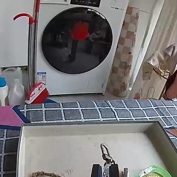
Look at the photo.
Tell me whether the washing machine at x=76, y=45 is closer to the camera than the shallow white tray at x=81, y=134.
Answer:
no
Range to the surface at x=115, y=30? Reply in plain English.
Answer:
The depth is 47.4 inches.
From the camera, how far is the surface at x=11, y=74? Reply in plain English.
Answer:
45.3 inches or so.
